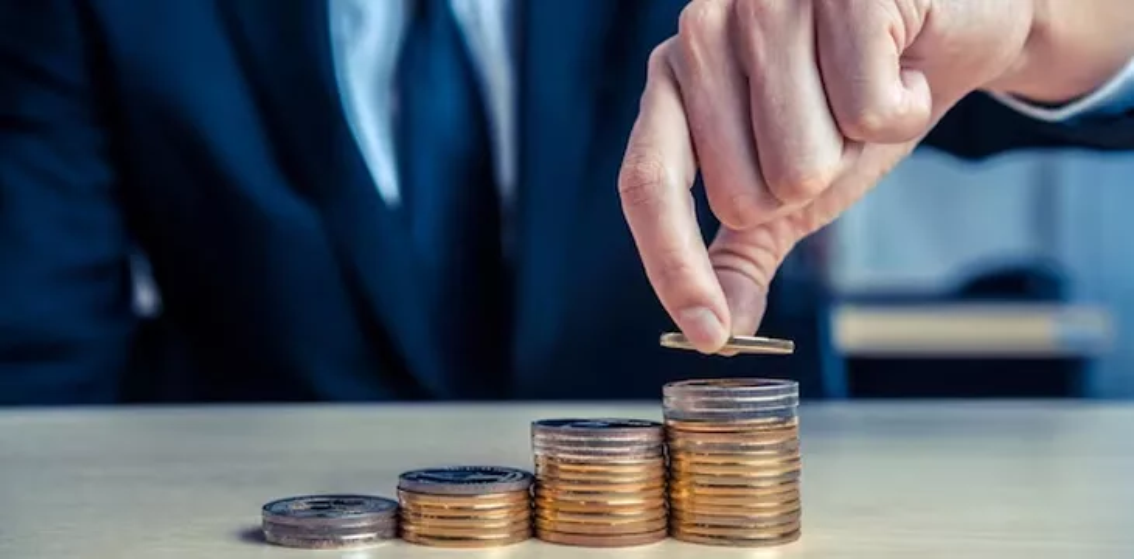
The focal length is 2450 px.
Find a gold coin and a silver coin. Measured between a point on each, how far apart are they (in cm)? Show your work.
Gold coin: at (601, 539), depth ≈ 50.9 cm
Silver coin: at (330, 510), depth ≈ 52.0 cm
Offset across the image ≈ 5.8 cm
Depth offset = 52.0 - 50.9 = 1.1 cm
Straight-line distance = √(offset across the image² + depth offset²) = √(5.8² + 1.1²) = 5.9 cm
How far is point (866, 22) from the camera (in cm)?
54.2
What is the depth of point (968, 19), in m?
0.58
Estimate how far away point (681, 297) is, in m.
0.55
